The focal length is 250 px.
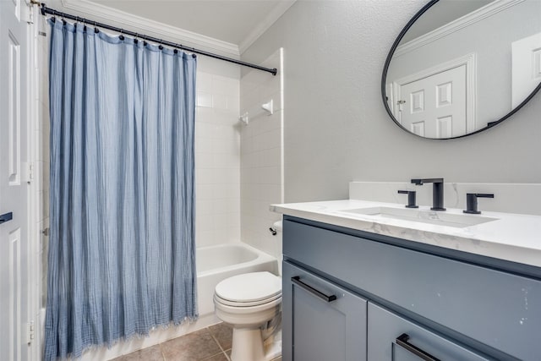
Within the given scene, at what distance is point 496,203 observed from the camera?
861 millimetres

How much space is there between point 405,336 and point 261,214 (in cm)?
171

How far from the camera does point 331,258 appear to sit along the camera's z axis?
0.82 m

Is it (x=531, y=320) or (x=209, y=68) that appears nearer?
(x=531, y=320)

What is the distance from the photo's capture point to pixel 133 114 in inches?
63.4

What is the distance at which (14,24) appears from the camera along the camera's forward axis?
3.38 ft

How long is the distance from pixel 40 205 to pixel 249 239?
5.16ft

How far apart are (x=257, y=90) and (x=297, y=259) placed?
5.74 ft

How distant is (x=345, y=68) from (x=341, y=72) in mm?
32

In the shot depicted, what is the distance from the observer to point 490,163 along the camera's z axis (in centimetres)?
90

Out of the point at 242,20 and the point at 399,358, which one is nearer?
the point at 399,358

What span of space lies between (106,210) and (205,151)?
1121mm

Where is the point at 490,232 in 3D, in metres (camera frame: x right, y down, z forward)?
(0.47, 0.11, 0.54)

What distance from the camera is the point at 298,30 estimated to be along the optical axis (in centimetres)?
180

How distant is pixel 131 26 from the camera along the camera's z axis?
2080 millimetres

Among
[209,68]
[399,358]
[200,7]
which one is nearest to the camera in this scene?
[399,358]

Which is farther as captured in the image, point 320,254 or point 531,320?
point 320,254

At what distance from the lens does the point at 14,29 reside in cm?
103

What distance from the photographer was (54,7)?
66.6 inches

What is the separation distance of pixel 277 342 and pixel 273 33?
7.54 ft

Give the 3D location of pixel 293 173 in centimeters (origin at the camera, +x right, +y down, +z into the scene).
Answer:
(17, -5, 188)

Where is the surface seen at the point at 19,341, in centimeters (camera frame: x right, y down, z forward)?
(-107, 69, 108)

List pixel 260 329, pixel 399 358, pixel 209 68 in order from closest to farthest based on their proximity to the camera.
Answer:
pixel 399 358 → pixel 260 329 → pixel 209 68
